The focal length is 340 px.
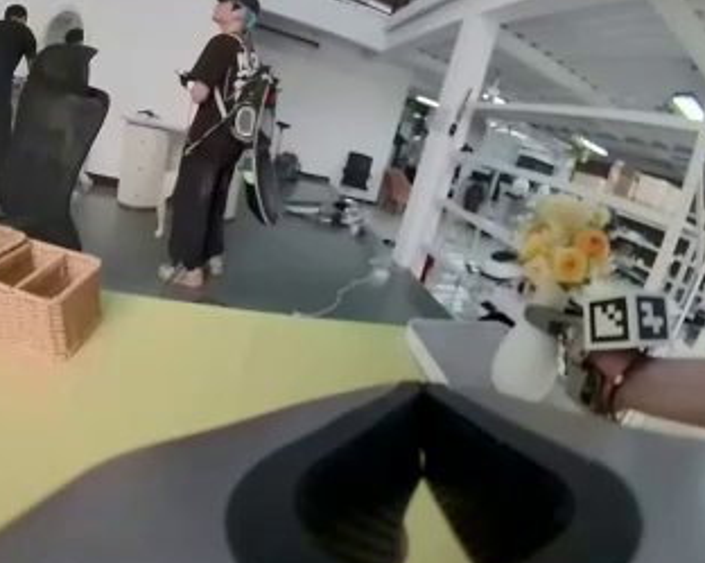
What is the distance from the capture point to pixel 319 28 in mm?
3808

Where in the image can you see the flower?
(563,252)

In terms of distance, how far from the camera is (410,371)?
0.565 meters

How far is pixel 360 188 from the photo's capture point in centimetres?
616.5

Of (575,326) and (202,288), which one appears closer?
(575,326)

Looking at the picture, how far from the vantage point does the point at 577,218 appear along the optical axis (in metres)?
0.386

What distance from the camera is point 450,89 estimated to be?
246.4cm

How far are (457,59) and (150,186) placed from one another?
111.81 inches

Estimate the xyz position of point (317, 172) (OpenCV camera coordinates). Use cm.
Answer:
(-65.8, -191.1, 586.0)

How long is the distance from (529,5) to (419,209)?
1.880 m

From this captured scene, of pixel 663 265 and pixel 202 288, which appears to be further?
pixel 202 288

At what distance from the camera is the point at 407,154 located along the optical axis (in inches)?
234.47

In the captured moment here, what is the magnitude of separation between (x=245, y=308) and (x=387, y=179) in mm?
4895

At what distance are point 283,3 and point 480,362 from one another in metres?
4.830

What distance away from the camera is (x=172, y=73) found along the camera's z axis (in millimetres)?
2587

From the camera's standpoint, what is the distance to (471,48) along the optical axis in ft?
7.436

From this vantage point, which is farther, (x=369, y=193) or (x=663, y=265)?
(x=369, y=193)

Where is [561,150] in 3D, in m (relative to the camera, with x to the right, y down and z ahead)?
(1.267, -0.772, 1.706)
